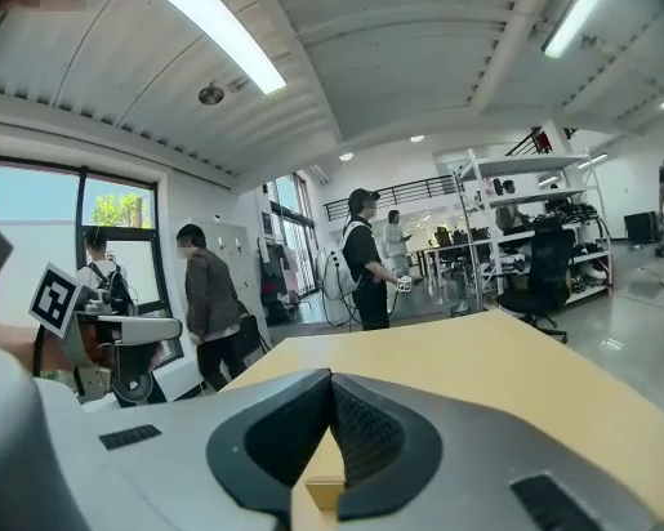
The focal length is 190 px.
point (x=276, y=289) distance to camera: 316 cm
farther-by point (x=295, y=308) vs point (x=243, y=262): 145 cm
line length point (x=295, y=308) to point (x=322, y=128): 310 cm
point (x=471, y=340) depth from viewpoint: 52 cm
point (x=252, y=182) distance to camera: 281 cm
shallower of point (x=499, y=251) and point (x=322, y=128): Point (x=499, y=251)
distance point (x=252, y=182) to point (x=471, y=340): 323 cm
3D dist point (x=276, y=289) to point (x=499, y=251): 316 cm
